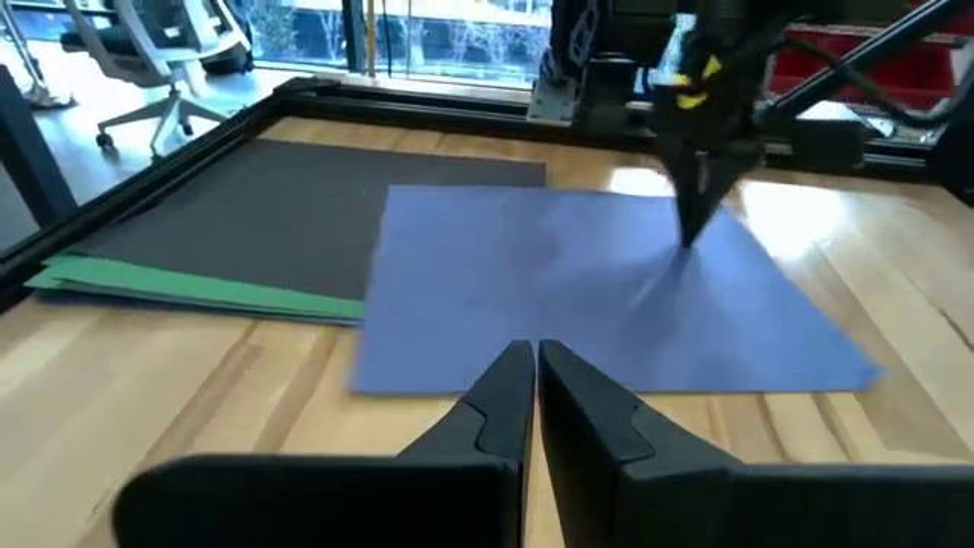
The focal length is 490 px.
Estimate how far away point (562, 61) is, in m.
0.534
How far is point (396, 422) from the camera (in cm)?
24.6
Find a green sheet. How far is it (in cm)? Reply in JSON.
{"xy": [82, 268], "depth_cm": 30.9}
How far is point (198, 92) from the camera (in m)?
2.329
